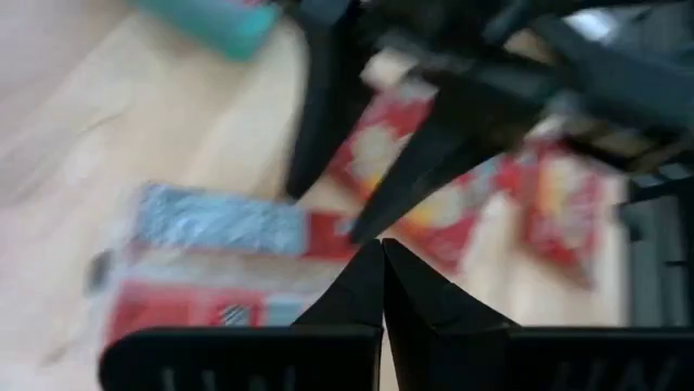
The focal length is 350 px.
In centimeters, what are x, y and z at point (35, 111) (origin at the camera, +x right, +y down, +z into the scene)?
(-19.7, -5.5, 21.7)

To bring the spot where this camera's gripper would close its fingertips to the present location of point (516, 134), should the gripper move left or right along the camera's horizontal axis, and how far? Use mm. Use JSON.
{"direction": "right", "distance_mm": 48}

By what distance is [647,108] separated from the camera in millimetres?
92

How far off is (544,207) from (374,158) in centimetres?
19.7

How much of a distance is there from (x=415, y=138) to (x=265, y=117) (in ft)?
0.606

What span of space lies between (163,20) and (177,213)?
15.1 centimetres

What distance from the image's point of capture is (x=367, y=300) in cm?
6.8

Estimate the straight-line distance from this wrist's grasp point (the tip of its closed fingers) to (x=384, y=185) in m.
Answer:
0.033

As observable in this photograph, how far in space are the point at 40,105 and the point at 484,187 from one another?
35.5 centimetres

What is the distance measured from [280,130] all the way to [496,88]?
0.202 metres

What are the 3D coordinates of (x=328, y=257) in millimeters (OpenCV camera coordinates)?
(-17, 44, 265)

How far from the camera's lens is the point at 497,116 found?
11.3cm

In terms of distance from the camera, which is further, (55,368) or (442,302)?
(55,368)

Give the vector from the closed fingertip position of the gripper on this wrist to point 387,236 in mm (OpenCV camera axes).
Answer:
(21, 11, 179)

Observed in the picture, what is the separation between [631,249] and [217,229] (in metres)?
0.479

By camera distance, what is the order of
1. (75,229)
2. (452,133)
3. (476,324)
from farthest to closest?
(75,229)
(452,133)
(476,324)

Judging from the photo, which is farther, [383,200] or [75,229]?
[75,229]

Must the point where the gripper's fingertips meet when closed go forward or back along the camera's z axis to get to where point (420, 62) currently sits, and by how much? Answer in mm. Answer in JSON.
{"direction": "forward", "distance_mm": 33}

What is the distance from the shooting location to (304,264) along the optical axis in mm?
257

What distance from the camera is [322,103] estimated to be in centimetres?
14.6

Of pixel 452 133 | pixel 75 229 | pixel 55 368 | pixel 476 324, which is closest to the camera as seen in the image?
pixel 476 324

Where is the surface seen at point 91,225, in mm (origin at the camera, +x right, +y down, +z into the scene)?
(-156, 16, 211)

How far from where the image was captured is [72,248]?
20.3 centimetres

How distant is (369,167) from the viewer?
0.968 feet

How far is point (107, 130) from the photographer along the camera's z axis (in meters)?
0.231

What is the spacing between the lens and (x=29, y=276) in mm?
192

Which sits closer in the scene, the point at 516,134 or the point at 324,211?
the point at 516,134
